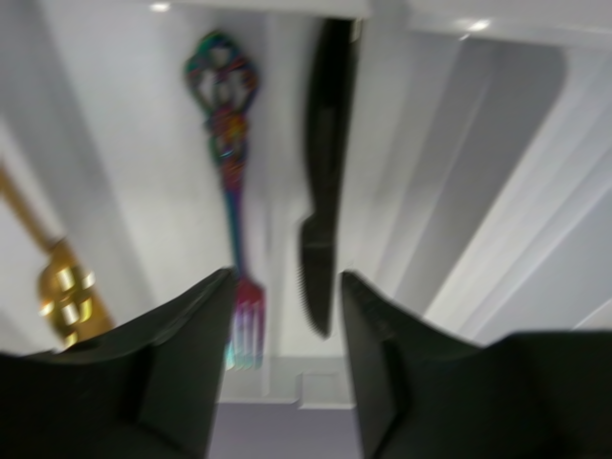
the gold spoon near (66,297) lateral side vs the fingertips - Left.
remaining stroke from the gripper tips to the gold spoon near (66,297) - 19 mm.
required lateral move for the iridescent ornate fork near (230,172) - Left.
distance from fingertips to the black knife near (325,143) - 55 mm.
